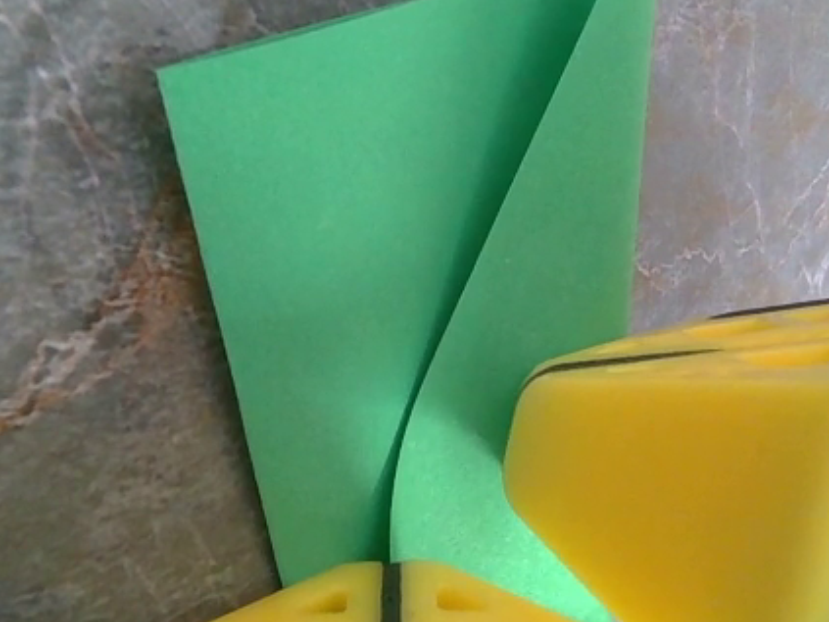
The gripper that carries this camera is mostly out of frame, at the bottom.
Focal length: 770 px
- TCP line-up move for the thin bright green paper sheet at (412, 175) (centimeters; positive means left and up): [+0, +5]
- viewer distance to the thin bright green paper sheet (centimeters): 8
